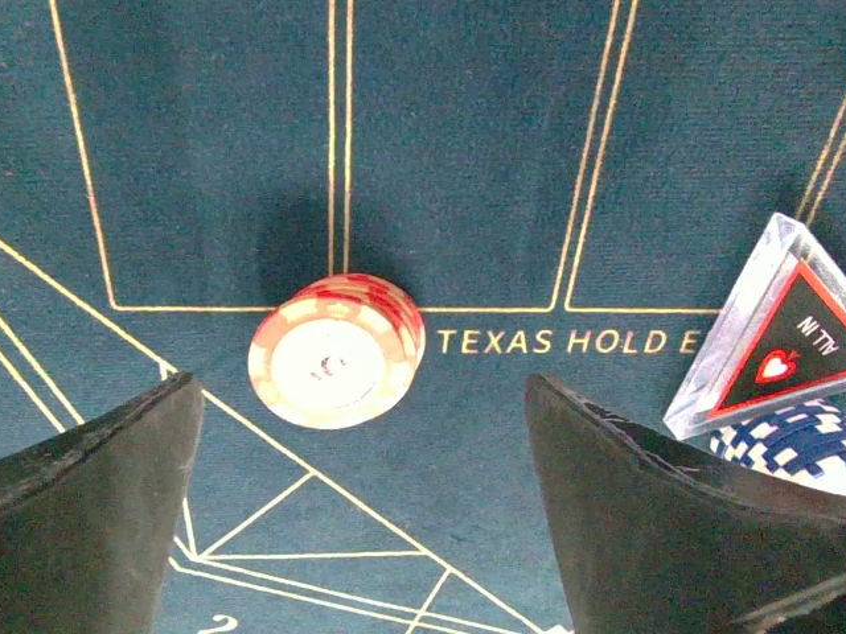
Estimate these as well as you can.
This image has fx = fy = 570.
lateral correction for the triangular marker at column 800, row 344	right: 13 centimeters
